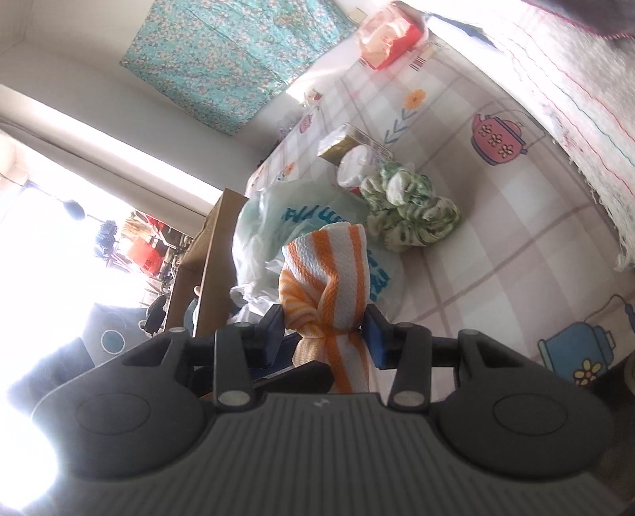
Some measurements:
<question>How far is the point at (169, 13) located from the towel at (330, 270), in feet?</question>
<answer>Approx. 7.5 ft.</answer>
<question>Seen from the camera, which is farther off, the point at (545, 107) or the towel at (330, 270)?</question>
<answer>The point at (545, 107).</answer>
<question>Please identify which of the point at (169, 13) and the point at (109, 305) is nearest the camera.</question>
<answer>The point at (169, 13).</answer>
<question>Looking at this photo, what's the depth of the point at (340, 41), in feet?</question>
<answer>Approx. 5.5 ft.</answer>
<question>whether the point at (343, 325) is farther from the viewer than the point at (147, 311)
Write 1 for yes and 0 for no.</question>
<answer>0</answer>
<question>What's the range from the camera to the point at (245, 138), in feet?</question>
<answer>Approx. 7.4 ft.</answer>
